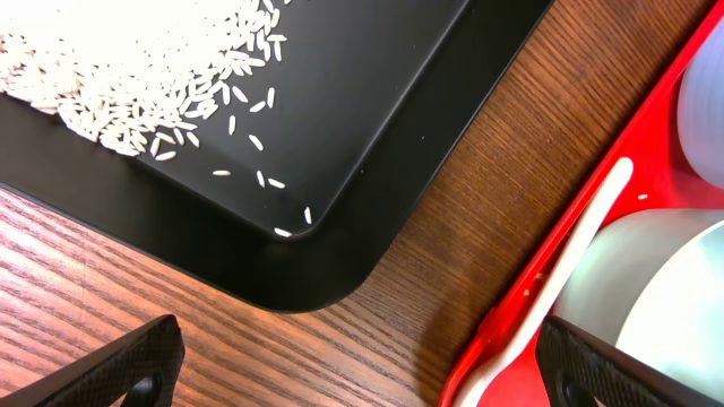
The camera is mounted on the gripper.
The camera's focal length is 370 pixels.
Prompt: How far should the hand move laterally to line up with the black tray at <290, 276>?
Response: Best guess: 2.4 cm to the left.

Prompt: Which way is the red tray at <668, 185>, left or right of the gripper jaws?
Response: Should be right.

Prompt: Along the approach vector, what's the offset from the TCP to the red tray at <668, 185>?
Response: 10.2 cm more.

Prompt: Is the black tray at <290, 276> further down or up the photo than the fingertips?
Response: In the photo, the black tray at <290, 276> appears further up.

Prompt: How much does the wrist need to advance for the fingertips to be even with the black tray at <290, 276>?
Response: 3.0 cm more.

